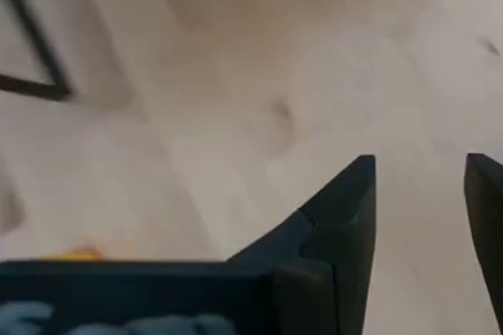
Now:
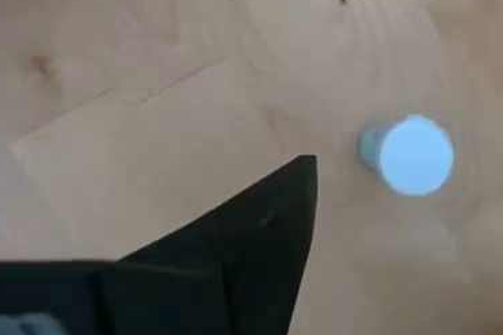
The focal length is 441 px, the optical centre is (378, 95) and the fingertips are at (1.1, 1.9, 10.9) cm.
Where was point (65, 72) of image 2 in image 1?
[295, 111]
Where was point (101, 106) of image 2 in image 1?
[321, 136]
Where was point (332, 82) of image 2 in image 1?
[490, 115]
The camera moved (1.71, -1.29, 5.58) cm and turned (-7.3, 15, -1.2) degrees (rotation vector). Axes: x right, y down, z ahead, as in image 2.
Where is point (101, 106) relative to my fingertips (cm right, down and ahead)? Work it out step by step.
In image 1: (321, 136)
Lens distortion: small
With the camera's turn undone = (321, 136) rotated by (7.3, -15, 1.2) degrees = (197, 78)
Parallax in x = 197 − 101 = 96 px
Pixels from centre = 197 − 378 = -181 px
Depth = (focal length × move right − pixels from centre × move ahead) ÷ parallax = (441 × 1.71 − (-181) × 5.58) ÷ 96 = (754.11 − (-1009.98)) ÷ 96 = 1764.09 ÷ 96 = 18.4 cm
Right of the camera ≈ -11.8 cm
Down from the camera ≈ 0.5 cm
Offset = (right, down, depth) − fingertips = (-11.8, 0.5, 18.4) − (1.1, 1.9, 10.9) = (-12.9, -1.4, 7.5) cm
Between the fingers? no
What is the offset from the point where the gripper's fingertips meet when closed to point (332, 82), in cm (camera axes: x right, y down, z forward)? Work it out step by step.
In image 1: (490, 115)
Lens distortion: small
With the camera's turn undone = (490, 115) rotated by (7.3, -15, 1.2) degrees = (372, 60)
Parallax in x = 372 − 332 = 40 px
Pixels from centre = 372 − 378 = -6 px
Depth = (focal length × move right − pixels from centre × move ahead) ÷ parallax = (441 × 1.71 − (-6) × 5.58) ÷ 40 = (754.11 − (-33.48)) ÷ 40 = 787.59 ÷ 40 = 19.7 cm
Right of the camera = (x − centre x) × depth ÷ focal length = (332 − 378) × 19.7 ÷ 441 = -2.1 cm
Down from the camera = (y − centre y) × depth ÷ focal length = (82 − 95) × 19.7 ÷ 441 = -0.6 cm
Offset = (right, down, depth) − fingertips = (-2.1, -0.6, 19.7) − (1.1, 1.9, 10.9) = (-3.2, -2.5, 8.8) cm
Between the fingers? no
